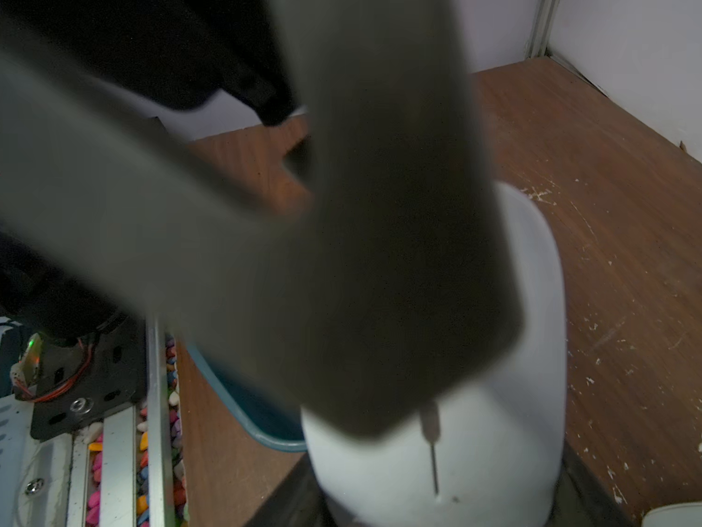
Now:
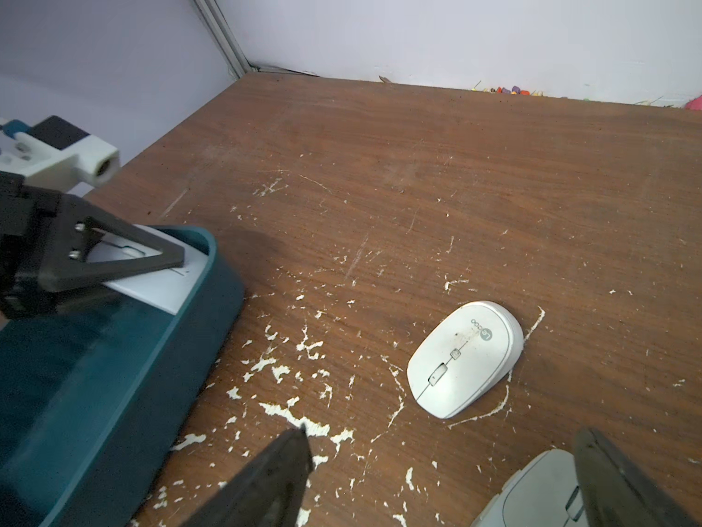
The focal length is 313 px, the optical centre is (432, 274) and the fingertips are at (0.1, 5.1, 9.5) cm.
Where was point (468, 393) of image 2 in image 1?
out of view
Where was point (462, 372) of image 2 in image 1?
out of view
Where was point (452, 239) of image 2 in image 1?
out of view
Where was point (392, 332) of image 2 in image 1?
[626, 451]
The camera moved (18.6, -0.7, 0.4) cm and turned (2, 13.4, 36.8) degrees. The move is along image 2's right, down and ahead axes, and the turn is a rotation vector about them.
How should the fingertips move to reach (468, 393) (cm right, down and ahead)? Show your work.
Match in image 1: out of view, so can't triangulate
Depth ~ 22.2 cm
Right of the camera ~ 2.5 cm
Down from the camera ~ 7.9 cm
Offset = (right, down, depth) - fingertips = (2.5, 7.9, 22.2) - (0.1, 5.1, 9.5) = (2.4, 2.8, 12.7) cm
If I closed now, would that point be between the fingertips? no
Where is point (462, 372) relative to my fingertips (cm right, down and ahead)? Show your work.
Match in image 1: out of view, so can't triangulate
Depth ~ 23.1 cm
Right of the camera ~ 2.1 cm
Down from the camera ~ 6.8 cm
Offset = (right, down, depth) - fingertips = (2.1, 6.8, 23.1) - (0.1, 5.1, 9.5) = (2.0, 1.7, 13.6) cm
If I closed now, would that point be between the fingertips? no
